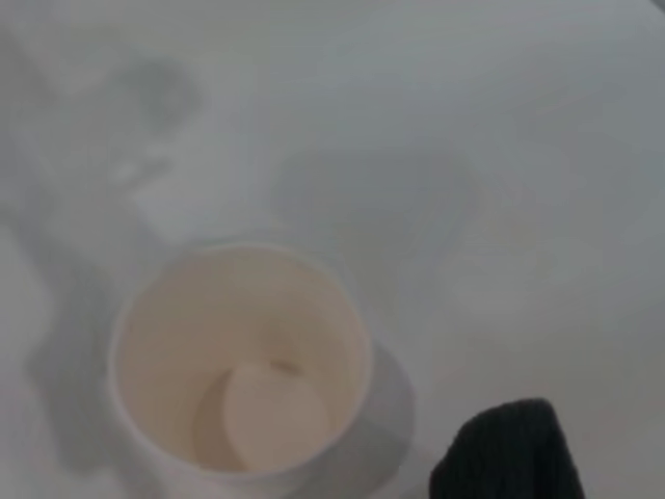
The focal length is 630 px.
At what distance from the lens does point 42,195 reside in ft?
1.031

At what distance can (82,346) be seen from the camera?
0.273 meters

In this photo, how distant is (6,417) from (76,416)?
1.09 inches

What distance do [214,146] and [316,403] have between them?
15.1 cm

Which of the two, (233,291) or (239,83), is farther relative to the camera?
(239,83)

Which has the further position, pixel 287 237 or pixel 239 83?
pixel 239 83

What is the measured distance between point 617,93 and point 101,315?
0.999ft

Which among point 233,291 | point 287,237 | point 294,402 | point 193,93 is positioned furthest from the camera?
point 193,93

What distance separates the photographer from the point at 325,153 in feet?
1.103

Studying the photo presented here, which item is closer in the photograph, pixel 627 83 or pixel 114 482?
pixel 114 482

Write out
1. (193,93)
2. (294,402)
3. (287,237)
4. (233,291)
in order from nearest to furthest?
1. (233,291)
2. (294,402)
3. (287,237)
4. (193,93)

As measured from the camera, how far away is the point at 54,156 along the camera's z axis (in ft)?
1.075

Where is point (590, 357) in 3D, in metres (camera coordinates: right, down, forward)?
(0.111, 0.047, 0.280)

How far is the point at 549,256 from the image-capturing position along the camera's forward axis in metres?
0.307

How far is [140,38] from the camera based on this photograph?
1.236 feet

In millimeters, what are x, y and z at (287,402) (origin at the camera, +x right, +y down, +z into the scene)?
(-22, 64, 264)

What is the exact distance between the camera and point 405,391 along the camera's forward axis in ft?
0.881

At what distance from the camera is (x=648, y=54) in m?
0.385

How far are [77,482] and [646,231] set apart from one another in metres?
0.282

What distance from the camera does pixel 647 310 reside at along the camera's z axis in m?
0.293

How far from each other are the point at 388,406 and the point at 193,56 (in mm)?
234

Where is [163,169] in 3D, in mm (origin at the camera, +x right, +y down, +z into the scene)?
(-91, -42, 326)

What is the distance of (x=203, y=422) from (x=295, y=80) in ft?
0.660
